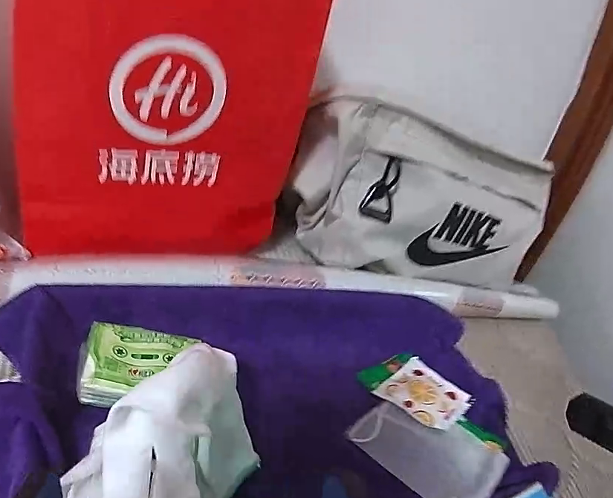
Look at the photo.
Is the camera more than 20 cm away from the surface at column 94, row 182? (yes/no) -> Yes.
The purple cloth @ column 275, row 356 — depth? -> Maybe 33.5 cm.
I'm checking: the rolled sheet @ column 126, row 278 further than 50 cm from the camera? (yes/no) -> No.
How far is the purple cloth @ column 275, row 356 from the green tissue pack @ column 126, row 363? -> About 11.9 cm, straight-line.
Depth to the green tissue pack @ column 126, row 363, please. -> Depth: 25.1 cm.
